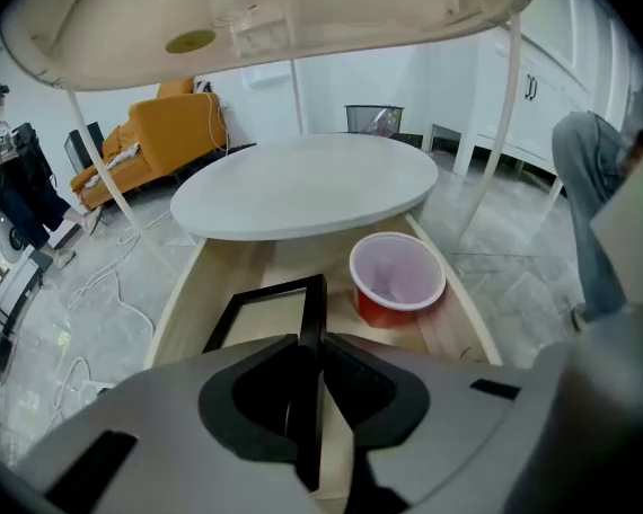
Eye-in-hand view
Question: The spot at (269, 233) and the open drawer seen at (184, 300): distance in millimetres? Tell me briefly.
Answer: Straight line: 103 millimetres.

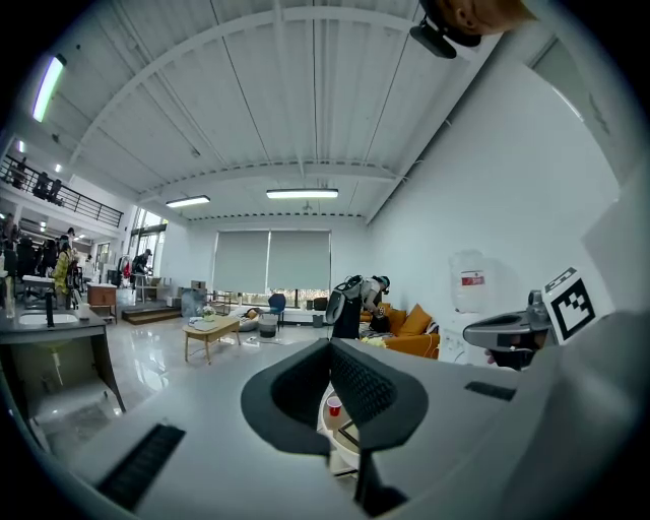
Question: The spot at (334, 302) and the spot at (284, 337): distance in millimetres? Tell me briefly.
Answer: Straight line: 1531 millimetres.

